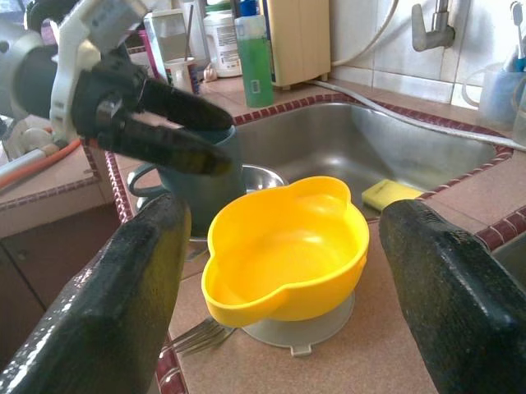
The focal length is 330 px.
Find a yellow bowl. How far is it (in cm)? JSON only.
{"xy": [288, 255], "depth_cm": 26.3}
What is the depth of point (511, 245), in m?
0.298
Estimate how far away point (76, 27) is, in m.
0.191
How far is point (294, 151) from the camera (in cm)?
74.1
